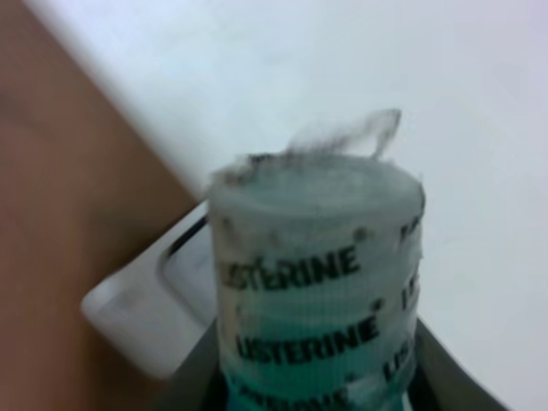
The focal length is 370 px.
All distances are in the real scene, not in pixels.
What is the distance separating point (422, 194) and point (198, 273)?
0.587ft

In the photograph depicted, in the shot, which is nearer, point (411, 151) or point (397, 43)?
point (397, 43)

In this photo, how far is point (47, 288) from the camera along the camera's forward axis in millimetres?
259

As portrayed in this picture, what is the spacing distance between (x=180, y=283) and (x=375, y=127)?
0.580 ft

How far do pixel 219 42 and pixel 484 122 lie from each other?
7.79 inches

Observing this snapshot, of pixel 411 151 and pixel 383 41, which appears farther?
pixel 411 151

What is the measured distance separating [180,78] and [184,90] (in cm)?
1.0

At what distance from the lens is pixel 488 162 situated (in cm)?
25.0

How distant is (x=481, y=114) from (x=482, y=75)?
2.6 cm

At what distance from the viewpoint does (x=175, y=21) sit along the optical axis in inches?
11.17

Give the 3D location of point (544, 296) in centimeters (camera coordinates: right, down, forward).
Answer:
(22.5, 7.6, 28.8)

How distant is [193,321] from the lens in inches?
10.06

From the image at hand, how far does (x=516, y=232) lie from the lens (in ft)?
0.882

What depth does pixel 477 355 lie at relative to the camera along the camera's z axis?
0.350 m

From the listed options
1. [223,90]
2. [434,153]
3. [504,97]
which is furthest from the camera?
[223,90]

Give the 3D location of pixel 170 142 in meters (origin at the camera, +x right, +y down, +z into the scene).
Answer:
(-0.094, -0.058, 0.350)

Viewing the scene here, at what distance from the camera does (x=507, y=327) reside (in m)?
0.318

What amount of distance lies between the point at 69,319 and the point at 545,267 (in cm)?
35.5

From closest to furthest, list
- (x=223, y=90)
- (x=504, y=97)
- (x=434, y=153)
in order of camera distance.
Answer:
(x=504, y=97) → (x=434, y=153) → (x=223, y=90)

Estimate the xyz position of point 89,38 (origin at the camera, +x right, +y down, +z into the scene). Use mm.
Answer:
(-154, -141, 323)

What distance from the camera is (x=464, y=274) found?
0.306 m

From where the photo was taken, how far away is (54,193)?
28.5 centimetres

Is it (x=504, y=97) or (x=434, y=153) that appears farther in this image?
(x=434, y=153)
